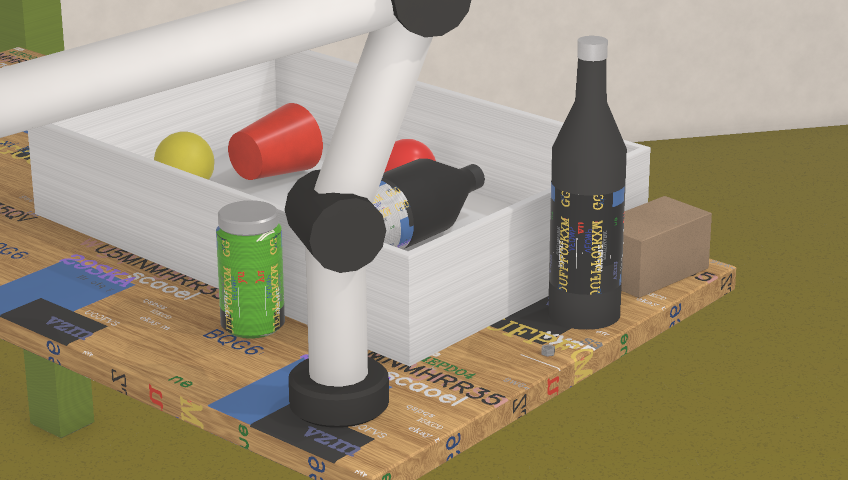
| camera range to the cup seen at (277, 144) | 2.4 meters |
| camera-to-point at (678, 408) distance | 3.6 meters |
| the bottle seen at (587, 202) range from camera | 2.0 meters |
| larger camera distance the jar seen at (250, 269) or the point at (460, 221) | The point at (460, 221) |
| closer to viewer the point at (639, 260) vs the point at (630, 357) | The point at (639, 260) |
